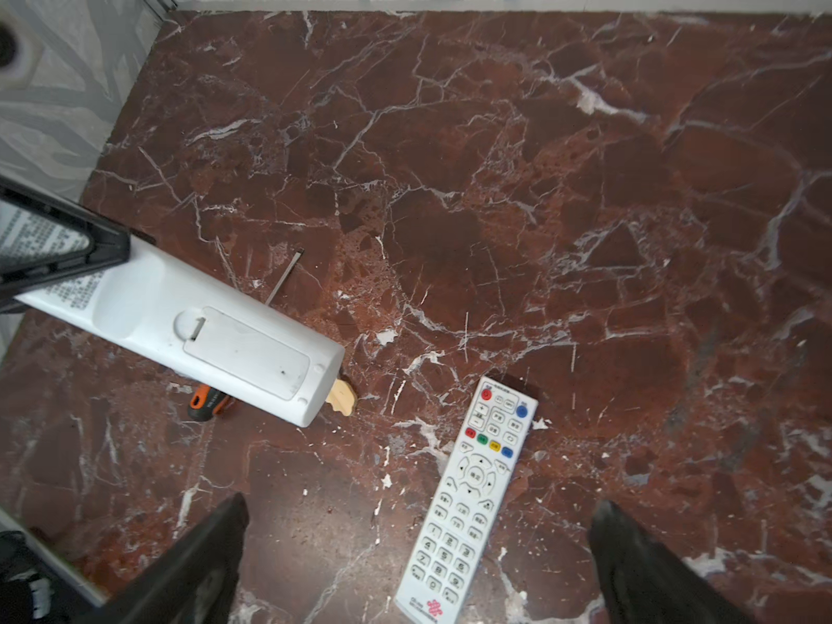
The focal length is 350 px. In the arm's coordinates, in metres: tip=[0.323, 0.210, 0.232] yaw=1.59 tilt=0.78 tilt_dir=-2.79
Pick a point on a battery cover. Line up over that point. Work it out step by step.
Battery cover: at (249, 351)
Going straight down, the gripper lands at: (487, 448)
Gap right in the image ≈ -0.103 m
Gap up in the image ≈ 0.055 m
Image right, in the arm's axes = (cos(yaw), sin(yaw)) = (cos(1.59), sin(1.59)) = (-0.019, 1.000)
Image up, in the arm's axes = (-sin(yaw), cos(yaw)) = (-1.000, -0.019)
Move = gap right · image right + gap up · image up = -0.103 · (-0.019, 1.000) + 0.055 · (-1.000, -0.019) = (-0.053, -0.104) m
Goal = tip + move = (0.323, 0.210) + (-0.053, -0.104) = (0.270, 0.106) m
Distance to move = √((-0.053)² + (-0.104)²) = 0.117 m
Lined up before moving (within 0.02 m)? 0.117 ≥ 0.02, so no
